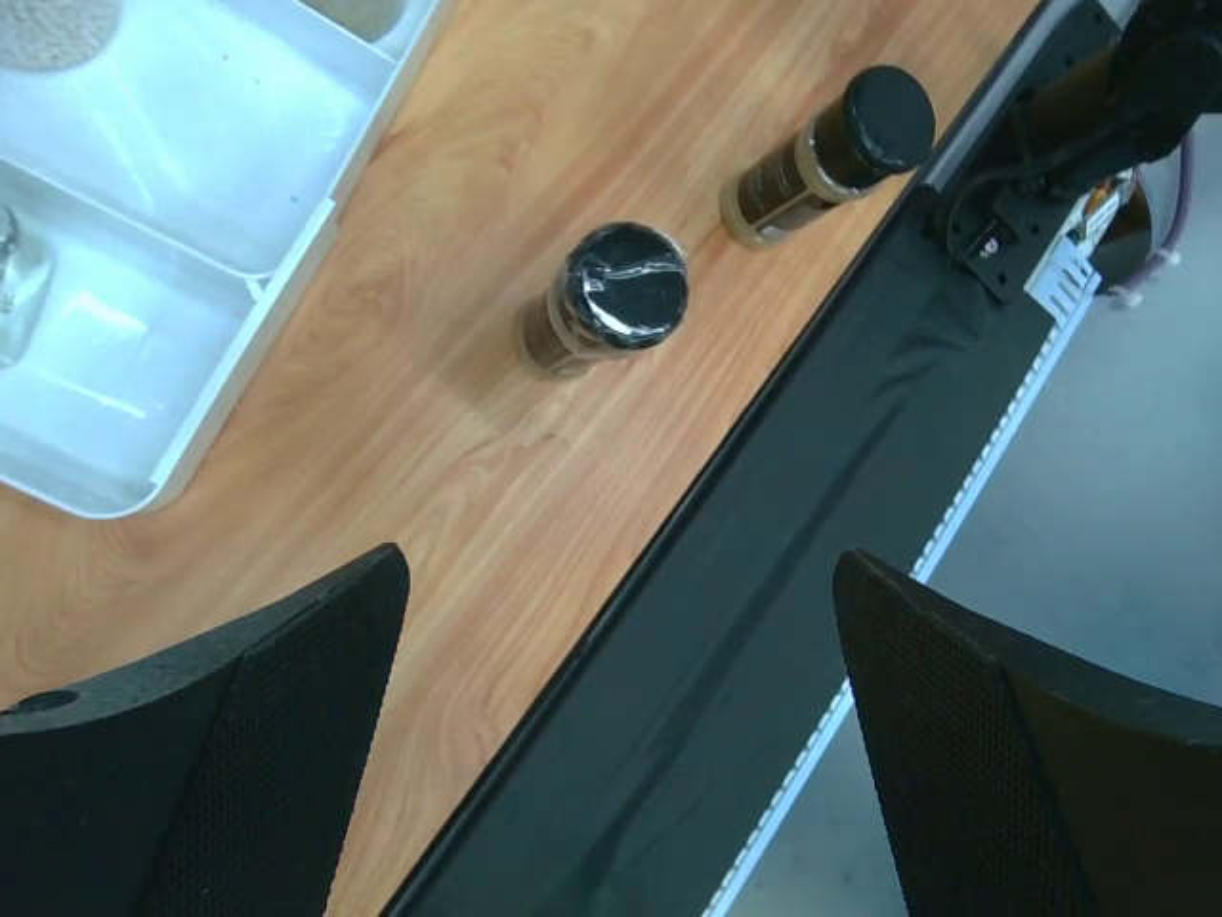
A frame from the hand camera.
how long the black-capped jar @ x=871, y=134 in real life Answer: 10.6 centimetres
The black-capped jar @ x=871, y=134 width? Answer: 3.5 centimetres
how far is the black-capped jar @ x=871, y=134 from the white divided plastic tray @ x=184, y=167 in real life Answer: 26.1 centimetres
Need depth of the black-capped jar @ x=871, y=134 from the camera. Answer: 27.2 centimetres
